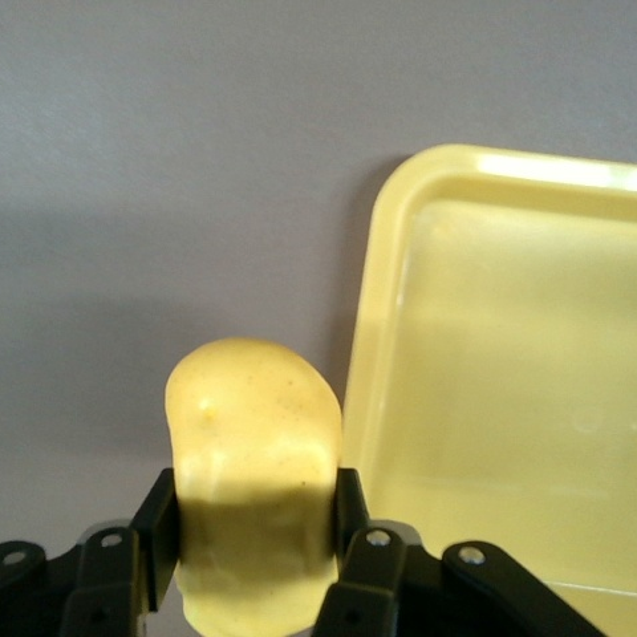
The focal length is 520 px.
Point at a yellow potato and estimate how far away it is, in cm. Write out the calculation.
Location: (254, 417)
Edges: (177, 487), (333, 487)
Size in the image = 333 - 177 = 156 px
Actual size: about 4.2 cm
Distance from the camera = focal length * actual size / size in the image = 520 * 4.2 / 156 = 14.0 cm
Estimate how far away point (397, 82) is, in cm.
25.7
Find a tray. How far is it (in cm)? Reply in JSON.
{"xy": [528, 405], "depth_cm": 29.0}
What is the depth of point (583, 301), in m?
0.275
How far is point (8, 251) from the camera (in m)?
0.297
